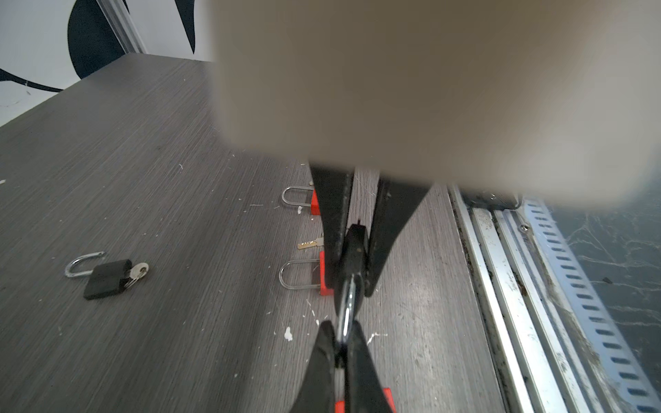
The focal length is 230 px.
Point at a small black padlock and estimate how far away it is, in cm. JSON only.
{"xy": [108, 277], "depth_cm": 22.6}
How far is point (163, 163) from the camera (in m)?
0.34
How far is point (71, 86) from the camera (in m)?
0.45
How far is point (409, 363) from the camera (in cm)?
21.0
